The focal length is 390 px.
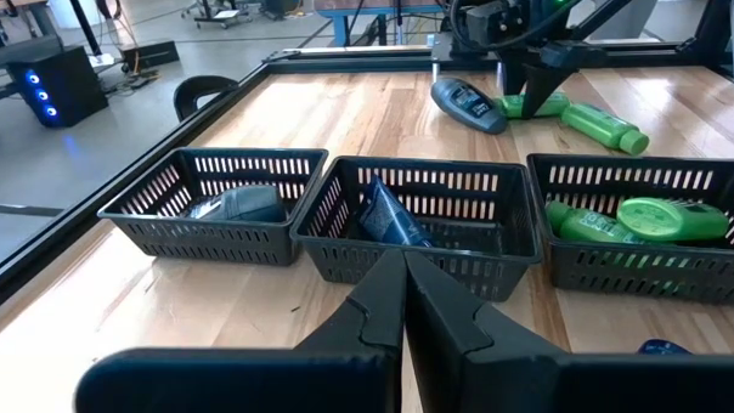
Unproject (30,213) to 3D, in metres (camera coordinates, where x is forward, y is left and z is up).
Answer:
(2.262, 1.948, -0.039)

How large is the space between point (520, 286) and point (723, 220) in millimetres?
148

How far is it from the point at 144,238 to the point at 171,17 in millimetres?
6928

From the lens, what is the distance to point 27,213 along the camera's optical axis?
89.20 inches

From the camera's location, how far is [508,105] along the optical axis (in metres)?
0.502

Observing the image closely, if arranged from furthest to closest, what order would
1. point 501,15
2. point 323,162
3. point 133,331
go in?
1. point 501,15
2. point 323,162
3. point 133,331

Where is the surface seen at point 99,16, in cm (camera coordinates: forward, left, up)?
(515.1, 353.3, 250.7)

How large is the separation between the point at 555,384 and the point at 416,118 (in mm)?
527

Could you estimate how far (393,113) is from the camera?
0.560 metres

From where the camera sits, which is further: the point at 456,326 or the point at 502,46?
the point at 502,46

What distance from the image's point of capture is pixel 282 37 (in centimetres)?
507.3

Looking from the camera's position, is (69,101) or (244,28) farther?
(244,28)

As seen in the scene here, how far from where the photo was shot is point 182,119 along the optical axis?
0.614 meters

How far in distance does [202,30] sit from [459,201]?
640.3 centimetres

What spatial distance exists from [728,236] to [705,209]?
38mm

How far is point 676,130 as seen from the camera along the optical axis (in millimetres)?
455

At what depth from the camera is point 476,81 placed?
0.641m

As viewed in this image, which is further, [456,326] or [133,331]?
[133,331]

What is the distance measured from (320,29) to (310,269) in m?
5.407

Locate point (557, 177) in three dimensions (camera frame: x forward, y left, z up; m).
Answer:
(0.322, -0.156, 0.023)

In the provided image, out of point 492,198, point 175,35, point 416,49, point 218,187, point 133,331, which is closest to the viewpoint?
point 133,331

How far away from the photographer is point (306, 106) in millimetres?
614

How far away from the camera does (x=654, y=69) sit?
2.077 ft
